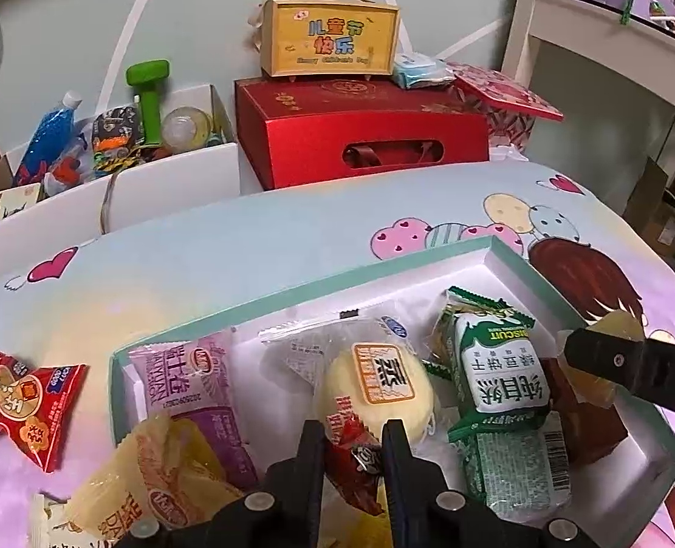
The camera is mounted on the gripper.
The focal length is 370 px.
Q: Taking 10 inches as the threshold, is the round yellow bun at (379, 389) beyond it from the camera? Write 1 for yes and 0 for no.
A: 0
Q: Compare the depth of the red gift box at (364, 138) and the pale yellow jelly cup at (613, 326). Which is farther?
A: red gift box
Q: Can you tell how far the purple packet at (188, 386) is from the camera? Report lengths in inches. Digits only.
A: 6.4
Q: Estimate how far the pale yellow jelly cup at (613, 326) lies from the red gift box at (364, 138) in the physical scene. Report lengths in inches. Digits only.
A: 14.7
Q: Which has more distance from the camera: the brown pack at (589, 435) or pixel (90, 122)?
A: pixel (90, 122)
Q: Tell me the distance from the camera to the yellow carry box at (330, 37). Report lengths in inches. Digits only.
A: 19.5
